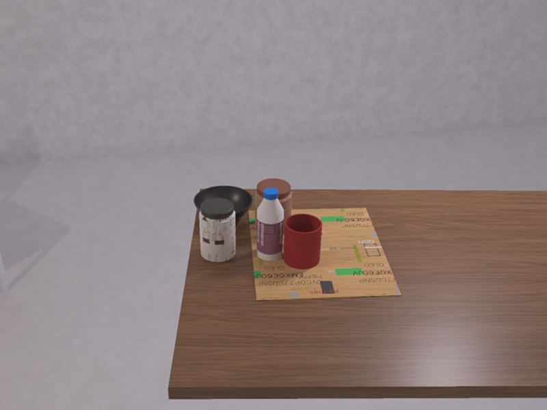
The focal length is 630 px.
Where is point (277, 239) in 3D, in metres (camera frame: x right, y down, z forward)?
(0.008, 0.073, 1.329)

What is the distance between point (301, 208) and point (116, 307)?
1386mm

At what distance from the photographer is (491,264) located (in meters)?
1.360

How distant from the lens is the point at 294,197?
1595 mm

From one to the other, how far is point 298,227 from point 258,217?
100 millimetres

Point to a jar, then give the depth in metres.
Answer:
(217, 229), 1.296 metres

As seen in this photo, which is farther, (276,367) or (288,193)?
(288,193)

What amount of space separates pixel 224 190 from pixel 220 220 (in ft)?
0.869

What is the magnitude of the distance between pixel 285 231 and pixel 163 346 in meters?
1.324

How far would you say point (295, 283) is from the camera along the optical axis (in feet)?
4.210

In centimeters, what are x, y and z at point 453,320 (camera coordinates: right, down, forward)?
(34.0, 21.9, 119.5)

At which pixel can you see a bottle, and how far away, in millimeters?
(270, 226), 1308 millimeters

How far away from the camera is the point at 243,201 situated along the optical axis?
152.6 cm

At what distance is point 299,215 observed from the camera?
4.416 ft

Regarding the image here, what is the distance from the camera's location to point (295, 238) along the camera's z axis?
4.235 ft

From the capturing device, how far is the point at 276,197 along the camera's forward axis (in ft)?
4.251

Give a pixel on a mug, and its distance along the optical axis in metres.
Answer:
(302, 244), 1.293 metres

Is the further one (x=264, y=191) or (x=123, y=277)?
(x=123, y=277)

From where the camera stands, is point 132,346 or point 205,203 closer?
point 205,203

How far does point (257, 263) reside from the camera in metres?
1.341
